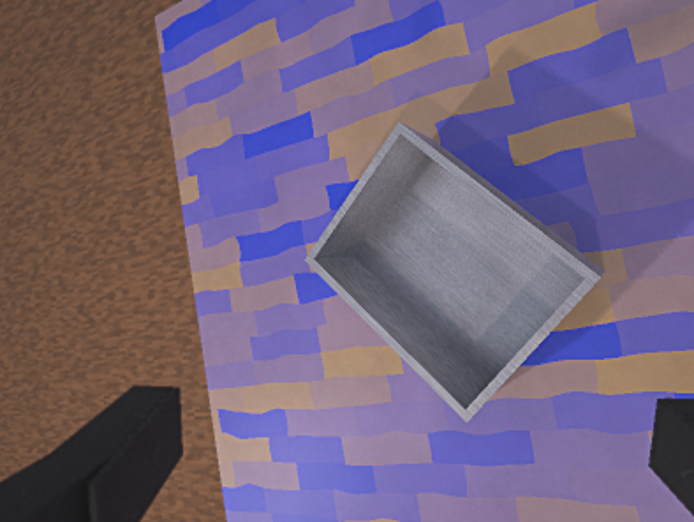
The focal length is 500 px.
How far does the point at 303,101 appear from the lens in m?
0.434

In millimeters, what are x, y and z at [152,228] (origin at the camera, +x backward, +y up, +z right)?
(-1429, 94, -545)

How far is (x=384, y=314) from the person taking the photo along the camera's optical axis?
1.164 ft

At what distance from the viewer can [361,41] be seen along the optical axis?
403mm

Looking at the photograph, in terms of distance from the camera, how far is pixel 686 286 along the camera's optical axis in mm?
298

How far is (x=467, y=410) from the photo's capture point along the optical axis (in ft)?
1.012

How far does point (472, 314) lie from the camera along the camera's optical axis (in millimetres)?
364

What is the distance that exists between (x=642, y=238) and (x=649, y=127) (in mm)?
71

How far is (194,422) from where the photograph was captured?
1.372 m

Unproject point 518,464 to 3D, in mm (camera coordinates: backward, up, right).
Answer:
(-355, -145, 124)

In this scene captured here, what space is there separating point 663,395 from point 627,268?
82mm

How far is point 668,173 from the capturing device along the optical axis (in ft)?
0.984

